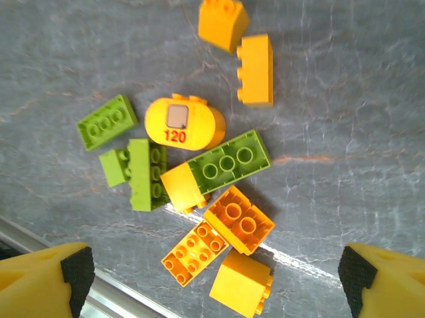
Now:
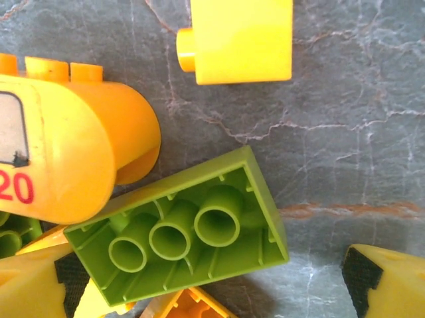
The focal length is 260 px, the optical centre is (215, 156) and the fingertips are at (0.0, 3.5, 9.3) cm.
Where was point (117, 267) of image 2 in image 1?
[205, 177]
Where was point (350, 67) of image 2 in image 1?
[298, 102]
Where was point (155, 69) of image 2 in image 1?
[226, 102]
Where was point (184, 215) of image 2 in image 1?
[233, 153]
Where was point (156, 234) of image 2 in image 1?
[222, 161]
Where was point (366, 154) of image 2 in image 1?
[306, 134]
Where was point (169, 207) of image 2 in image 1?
[227, 151]
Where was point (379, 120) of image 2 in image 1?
[310, 121]
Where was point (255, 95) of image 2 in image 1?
[263, 111]
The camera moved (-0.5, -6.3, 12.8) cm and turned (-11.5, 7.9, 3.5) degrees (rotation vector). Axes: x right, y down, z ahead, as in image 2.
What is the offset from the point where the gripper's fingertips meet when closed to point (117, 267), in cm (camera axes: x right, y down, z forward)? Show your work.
In image 1: (205, 177)
Lens distortion: small
Without the rotation = (205, 177) rotated by (11.5, -7.9, -3.5) degrees = (168, 126)
Shift in y = 126 - 267 = -141 px
Pixels from centre = 126 - 156 = -30 px
Depth = (focal length * move down - pixels from centre * move ahead) / shift = (260 * (-6.3) - (-30) * 12.8) / (-141) = (-1638 - (-384)) / (-141) = -1254 / (-141) = 8.9 cm
Right of the camera = (x - centre x) * depth / focal length = (117 - 215) * 8.9 / 260 = -3.4 cm
Down from the camera = (y - centre y) * depth / focal length = (267 - 156) * 8.9 / 260 = 3.8 cm
Offset = (right, down, depth) - fingertips = (-3.4, 3.8, 8.9) - (0.0, 3.5, 9.3) = (-3.4, 0.3, -0.4) cm
Between the fingers? maybe
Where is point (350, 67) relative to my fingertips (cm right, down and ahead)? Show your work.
In image 1: (298, 102)
Lens distortion: small
Without the rotation = (298, 102) rotated by (11.5, -7.9, -3.5) degrees = (259, 43)
Shift in x = 259 - 350 = -91 px
Pixels from centre = 259 - 215 = 44 px
Depth = (focal length * move right - pixels from centre * move ahead) / shift = (260 * (-0.5) - 44 * 12.8) / (-91) = (-130 - 563.2) / (-91) = -693.2 / (-91) = 7.6 cm
Right of the camera = (x - centre x) * depth / focal length = (350 - 215) * 7.6 / 260 = 3.9 cm
Down from the camera = (y - centre y) * depth / focal length = (67 - 156) * 7.6 / 260 = -2.6 cm
Offset = (right, down, depth) - fingertips = (3.9, -2.6, 7.6) - (0.0, 3.5, 9.3) = (3.9, -6.1, -1.7) cm
Between the fingers? no
